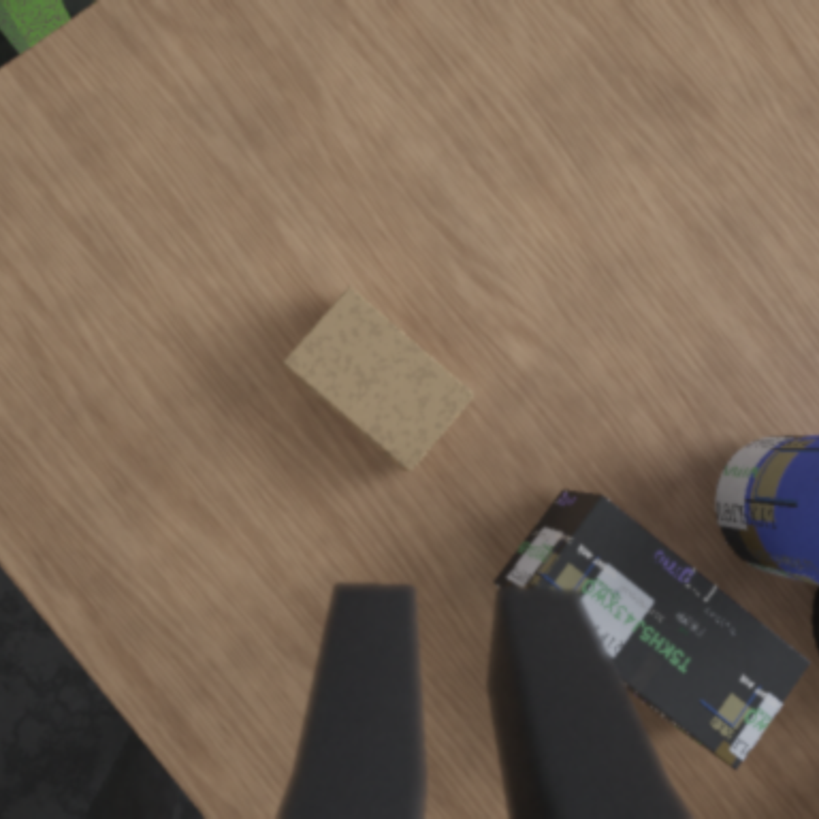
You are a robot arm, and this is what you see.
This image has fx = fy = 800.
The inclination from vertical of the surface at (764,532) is 0°.
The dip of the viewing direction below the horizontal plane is 81°.
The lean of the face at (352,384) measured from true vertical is 90°.
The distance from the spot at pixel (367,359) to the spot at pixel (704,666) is 21.3 centimeters.
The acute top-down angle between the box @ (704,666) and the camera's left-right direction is 38°.
